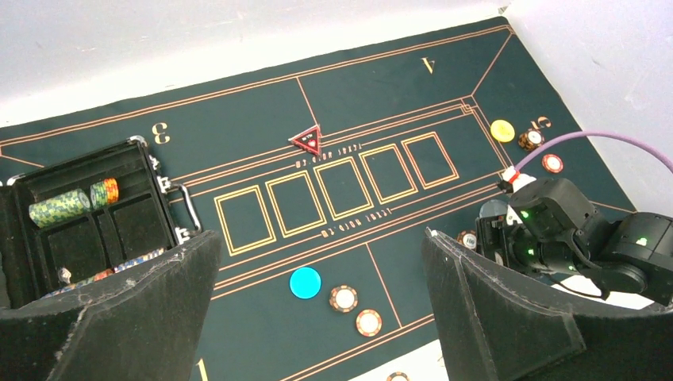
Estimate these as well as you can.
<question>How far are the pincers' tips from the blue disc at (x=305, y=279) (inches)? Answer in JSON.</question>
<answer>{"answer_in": 17.0}</answer>
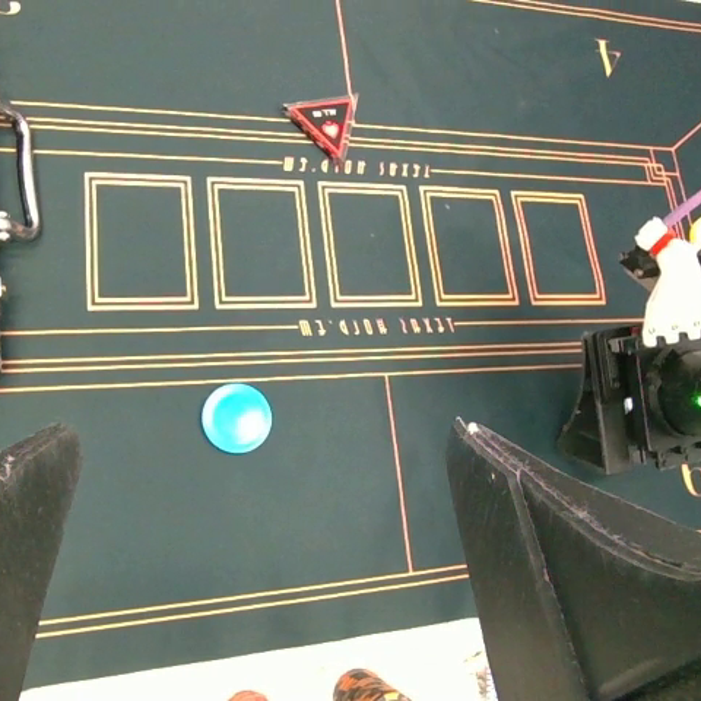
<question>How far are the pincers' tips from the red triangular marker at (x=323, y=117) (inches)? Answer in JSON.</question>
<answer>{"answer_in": 17.4}</answer>
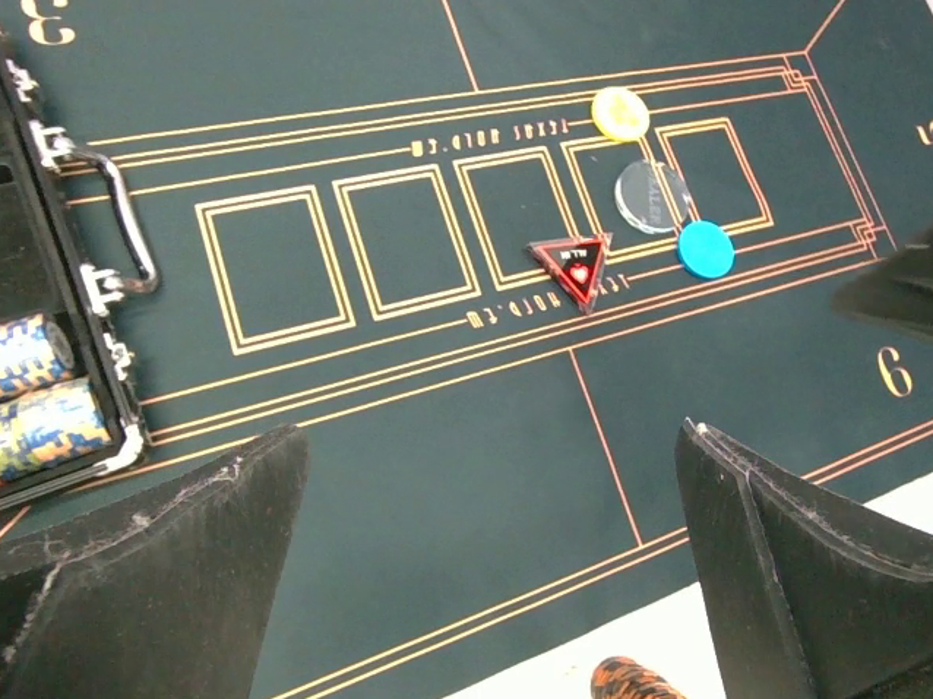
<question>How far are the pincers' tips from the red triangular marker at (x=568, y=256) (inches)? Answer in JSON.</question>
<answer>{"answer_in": 13.7}</answer>
